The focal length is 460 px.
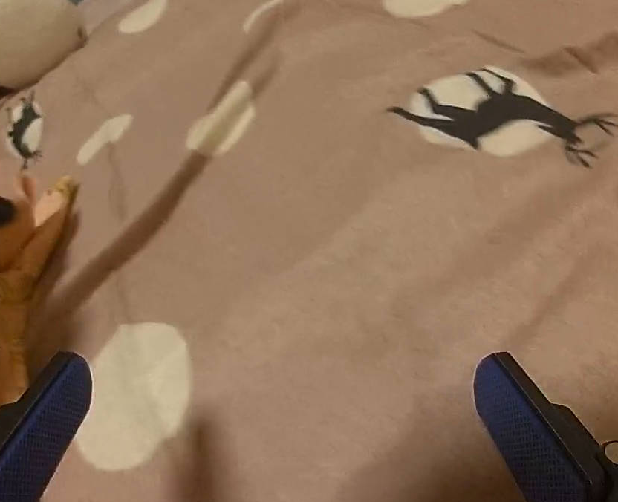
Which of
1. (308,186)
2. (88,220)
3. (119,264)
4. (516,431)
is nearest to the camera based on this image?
(516,431)

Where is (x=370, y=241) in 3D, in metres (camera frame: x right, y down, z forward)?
(0.022, -0.003, 0.166)

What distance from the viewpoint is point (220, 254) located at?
19.7cm

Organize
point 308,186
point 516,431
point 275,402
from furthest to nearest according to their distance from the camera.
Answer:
point 308,186 → point 275,402 → point 516,431

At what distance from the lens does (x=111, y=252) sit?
0.23 metres

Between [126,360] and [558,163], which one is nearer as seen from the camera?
[558,163]

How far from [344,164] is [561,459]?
15.7 cm

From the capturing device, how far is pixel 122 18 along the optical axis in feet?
1.48

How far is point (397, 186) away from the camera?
17.7cm

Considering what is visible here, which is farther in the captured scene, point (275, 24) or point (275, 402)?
point (275, 24)

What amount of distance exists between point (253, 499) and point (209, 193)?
158 millimetres

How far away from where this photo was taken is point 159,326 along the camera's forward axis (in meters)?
0.18

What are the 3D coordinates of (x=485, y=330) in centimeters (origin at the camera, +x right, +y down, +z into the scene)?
(5.2, 2.4, 12.6)

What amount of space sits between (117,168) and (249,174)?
142 millimetres

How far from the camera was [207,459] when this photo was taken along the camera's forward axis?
0.439 feet

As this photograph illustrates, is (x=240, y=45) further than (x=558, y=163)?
Yes

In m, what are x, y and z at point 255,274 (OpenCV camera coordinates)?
(-0.021, 0.009, 0.180)

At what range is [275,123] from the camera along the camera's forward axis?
0.25 metres

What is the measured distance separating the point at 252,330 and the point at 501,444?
0.10 meters

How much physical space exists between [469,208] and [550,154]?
0.04 metres

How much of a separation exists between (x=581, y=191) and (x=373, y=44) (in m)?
0.18

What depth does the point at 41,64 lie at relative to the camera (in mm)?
461

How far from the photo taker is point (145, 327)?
186mm
